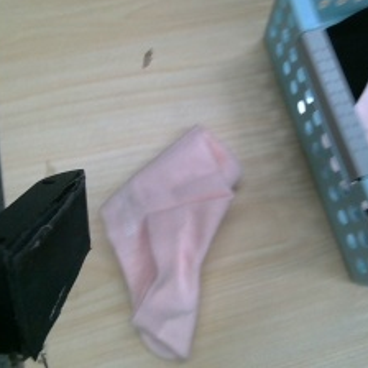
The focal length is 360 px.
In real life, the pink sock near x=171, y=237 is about 0.127 m long.
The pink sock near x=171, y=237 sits 0.231 m from the camera.
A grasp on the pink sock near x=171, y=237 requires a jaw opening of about 0.070 m.
